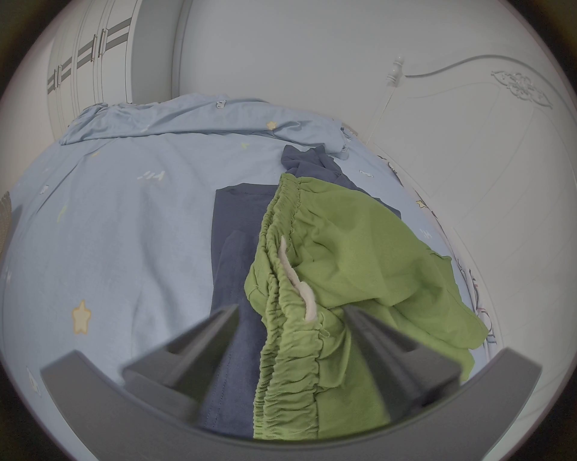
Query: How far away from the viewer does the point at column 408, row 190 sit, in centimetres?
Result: 45.5cm
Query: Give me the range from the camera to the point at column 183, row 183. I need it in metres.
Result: 0.218m
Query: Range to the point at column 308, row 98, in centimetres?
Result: 102.4cm
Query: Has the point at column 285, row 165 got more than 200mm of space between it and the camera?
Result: yes
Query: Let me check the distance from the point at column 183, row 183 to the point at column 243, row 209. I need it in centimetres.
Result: 12.0cm
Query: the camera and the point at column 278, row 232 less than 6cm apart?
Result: no
